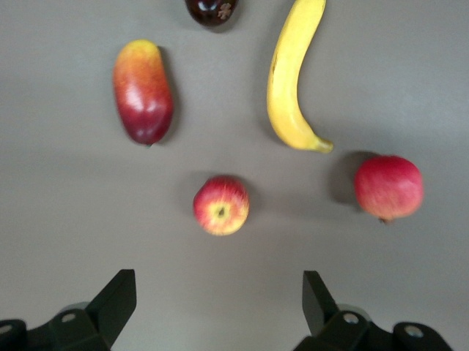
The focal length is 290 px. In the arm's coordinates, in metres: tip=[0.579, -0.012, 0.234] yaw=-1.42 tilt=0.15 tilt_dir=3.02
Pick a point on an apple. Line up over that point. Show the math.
Apple: at (220, 205)
Where the gripper would land: (234, 194)
Offset right in the image ≈ -0.017 m
Offset up in the image ≈ -0.014 m
Image right, in the arm's axes = (cos(yaw), sin(yaw)) = (cos(-1.42), sin(-1.42)) = (0.150, -0.989)
Image up, in the arm's axes = (-sin(yaw), cos(yaw)) = (0.989, 0.150)
Move = offset right × image right + offset up × image up = -0.017 × (0.150, -0.989) + (-0.014) × (0.989, 0.150) = (-0.016, 0.015) m
New position = tip + move = (0.579, -0.012) + (-0.016, 0.015) = (0.563, 0.003) m
Distance to move = √((-0.016)² + 0.015²) = 0.022 m
Lined up before moving (within 0.02 m)? 0.022 ≥ 0.02, so no
